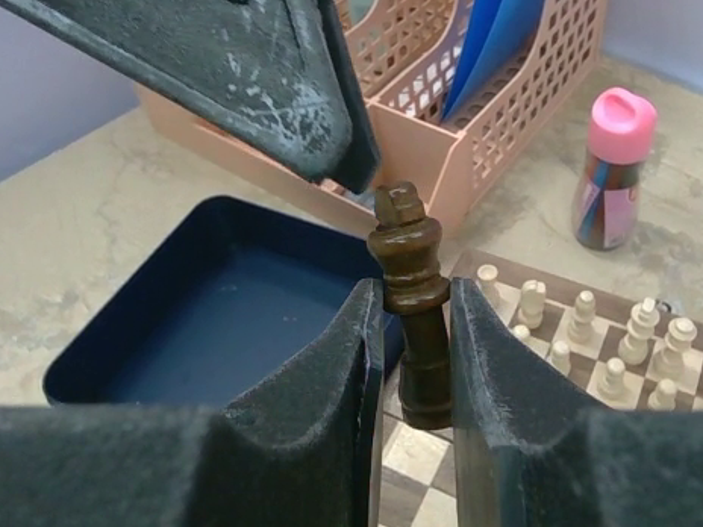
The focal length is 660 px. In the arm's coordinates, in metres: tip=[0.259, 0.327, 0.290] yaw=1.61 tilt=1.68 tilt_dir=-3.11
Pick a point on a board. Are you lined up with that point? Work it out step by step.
Board: at (418, 468)
Spot straight below the gripper: (417, 292)
Offset right in the picture ≈ -0.018 m
Offset up in the picture ≈ 0.073 m, ignoring height (the point only appears below the landing spot because of the viewpoint)
Picture right, in the arm's axes = (cos(yaw), sin(yaw)) = (cos(1.61), sin(1.61)) = (-0.039, 0.999)
Picture up, in the arm's axes = (-sin(yaw), cos(yaw)) = (-0.999, -0.039)
Move = offset right × picture right + offset up × picture up = -0.018 × (-0.039, 0.999) + 0.073 × (-0.999, -0.039) = (-0.072, -0.021) m
Target = tip + move = (0.259, 0.327) + (-0.072, -0.021) = (0.187, 0.306) m
Distance to move = √((-0.072)² + (-0.021)²) = 0.075 m
Lined up (within 0.02 m)? 0.075 ≥ 0.02, so no
